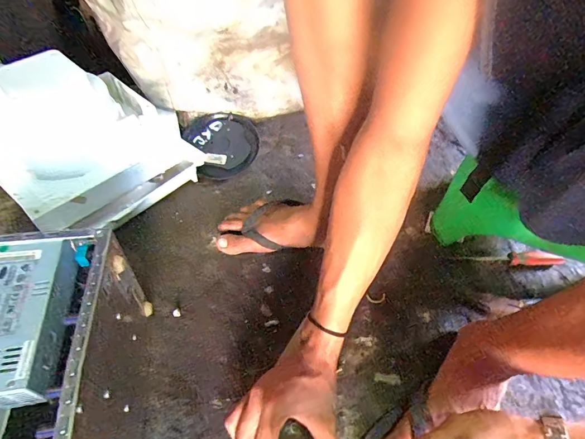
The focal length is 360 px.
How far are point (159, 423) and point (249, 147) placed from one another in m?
0.49

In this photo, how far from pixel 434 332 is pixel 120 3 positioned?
696mm

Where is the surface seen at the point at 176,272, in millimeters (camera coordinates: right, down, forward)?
(-179, 82, 562)

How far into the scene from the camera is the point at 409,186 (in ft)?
1.21

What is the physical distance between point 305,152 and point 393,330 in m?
0.39

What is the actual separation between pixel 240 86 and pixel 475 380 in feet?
2.08

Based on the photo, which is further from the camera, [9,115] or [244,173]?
[244,173]

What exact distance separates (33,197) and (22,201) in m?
0.01

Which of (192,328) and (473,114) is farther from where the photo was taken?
(192,328)

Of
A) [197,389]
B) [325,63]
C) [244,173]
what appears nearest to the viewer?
[325,63]

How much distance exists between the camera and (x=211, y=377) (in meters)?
0.47

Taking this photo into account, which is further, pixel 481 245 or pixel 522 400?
pixel 481 245

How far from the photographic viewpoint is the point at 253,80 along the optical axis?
0.73 meters

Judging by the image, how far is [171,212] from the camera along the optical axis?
0.63m

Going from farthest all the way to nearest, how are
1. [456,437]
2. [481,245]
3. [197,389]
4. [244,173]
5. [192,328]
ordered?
1. [244,173]
2. [481,245]
3. [192,328]
4. [197,389]
5. [456,437]

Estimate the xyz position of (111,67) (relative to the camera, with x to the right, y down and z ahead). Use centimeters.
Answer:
(-36.6, -30.7, 73.7)

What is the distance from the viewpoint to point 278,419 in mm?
374

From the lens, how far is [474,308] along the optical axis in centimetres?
53.9

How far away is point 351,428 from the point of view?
1.450ft

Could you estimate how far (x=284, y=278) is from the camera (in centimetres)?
56.1

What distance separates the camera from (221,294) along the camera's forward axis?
54.6 centimetres

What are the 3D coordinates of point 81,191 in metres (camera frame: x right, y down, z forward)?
(-0.313, -0.042, 0.539)
